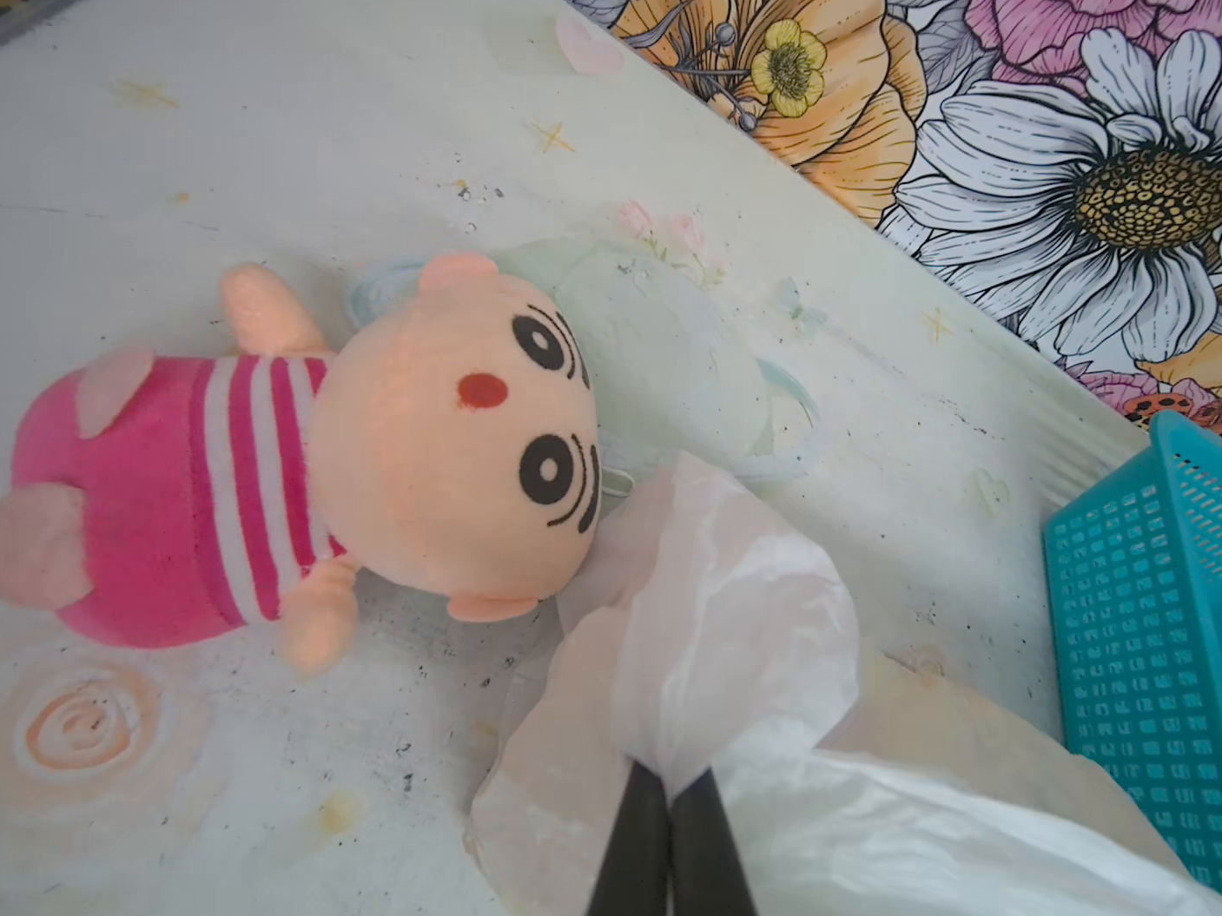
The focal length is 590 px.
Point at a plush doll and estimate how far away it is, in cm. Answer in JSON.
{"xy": [215, 483], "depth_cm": 16.9}
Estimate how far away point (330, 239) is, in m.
0.280
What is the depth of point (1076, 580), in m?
0.406
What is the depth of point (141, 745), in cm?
18.6
